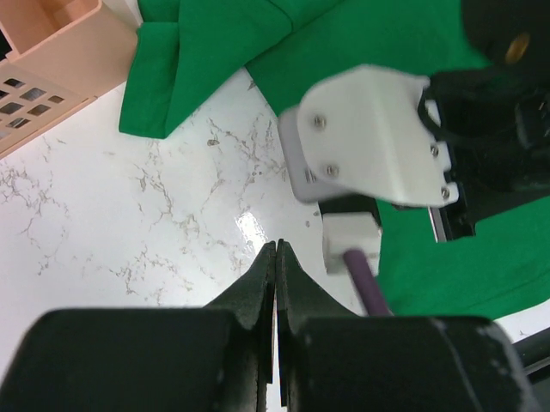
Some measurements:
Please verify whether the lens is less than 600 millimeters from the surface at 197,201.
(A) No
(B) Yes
B
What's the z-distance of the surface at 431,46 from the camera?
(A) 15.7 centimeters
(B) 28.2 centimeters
B
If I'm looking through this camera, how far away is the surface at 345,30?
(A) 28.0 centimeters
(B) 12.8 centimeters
A
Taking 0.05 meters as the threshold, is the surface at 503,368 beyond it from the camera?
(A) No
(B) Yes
A
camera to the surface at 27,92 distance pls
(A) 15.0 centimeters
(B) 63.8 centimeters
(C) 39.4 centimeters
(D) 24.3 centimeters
D
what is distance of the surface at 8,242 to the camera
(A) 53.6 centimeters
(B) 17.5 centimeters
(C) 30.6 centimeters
C
